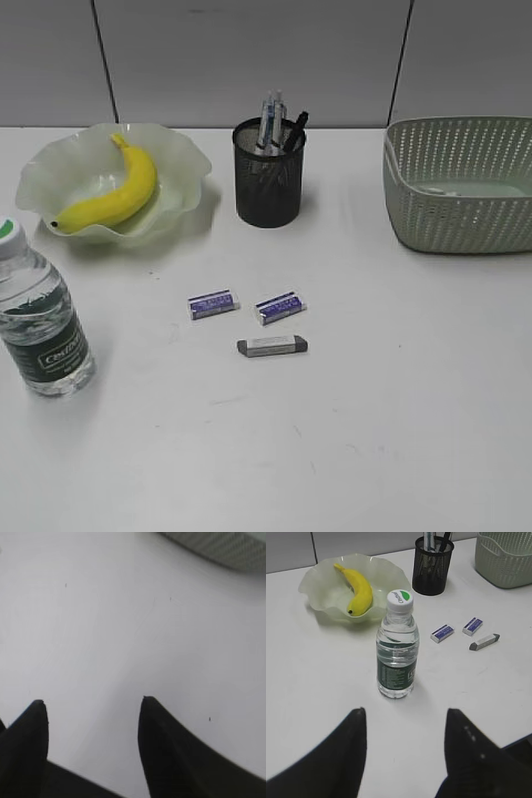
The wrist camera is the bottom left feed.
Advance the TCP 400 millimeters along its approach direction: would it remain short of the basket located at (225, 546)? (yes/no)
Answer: No
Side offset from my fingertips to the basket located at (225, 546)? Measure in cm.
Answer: Right by 14.1 centimeters
